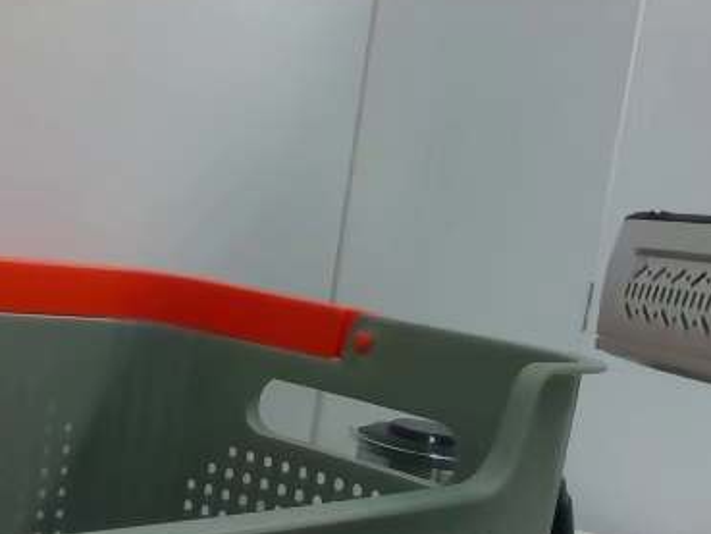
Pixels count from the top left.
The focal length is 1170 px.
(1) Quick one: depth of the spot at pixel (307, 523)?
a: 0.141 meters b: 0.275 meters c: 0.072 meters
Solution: b
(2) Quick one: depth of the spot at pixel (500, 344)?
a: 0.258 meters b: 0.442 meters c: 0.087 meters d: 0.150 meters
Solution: b
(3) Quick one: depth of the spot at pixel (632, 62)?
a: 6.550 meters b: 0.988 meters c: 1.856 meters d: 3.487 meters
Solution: b
